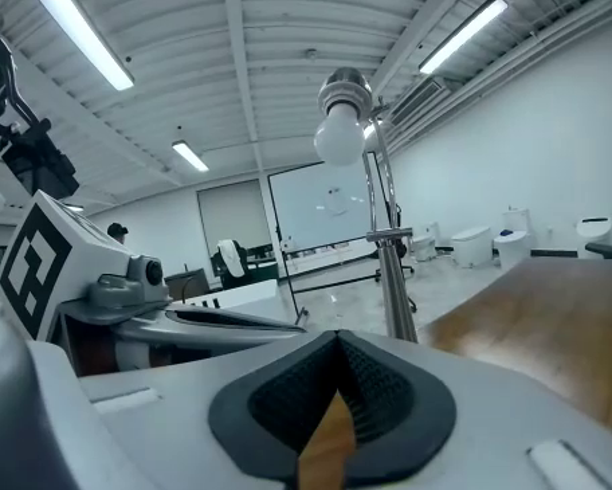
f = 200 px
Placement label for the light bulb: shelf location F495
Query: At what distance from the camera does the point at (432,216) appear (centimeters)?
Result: 343
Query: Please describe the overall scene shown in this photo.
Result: The photo shows a large indoor room with white walls and a white ceiling fitted with long light fixtures. A gripper with dark, textured pads fills the foreground, and a light bulb in a metal fitting is near the centre. A wooden surface lies to the right, and several white toilets stand along the wall in the background.
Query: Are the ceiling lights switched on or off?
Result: Switched on.
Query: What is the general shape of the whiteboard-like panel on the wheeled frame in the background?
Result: Rectangular.
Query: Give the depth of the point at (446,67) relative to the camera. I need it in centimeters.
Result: 165
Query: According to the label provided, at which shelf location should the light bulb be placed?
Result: The light bulb should be placed at shelf location F495.
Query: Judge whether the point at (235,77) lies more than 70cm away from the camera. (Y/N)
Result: Y.
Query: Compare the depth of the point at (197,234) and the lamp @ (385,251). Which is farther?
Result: point at (197,234)
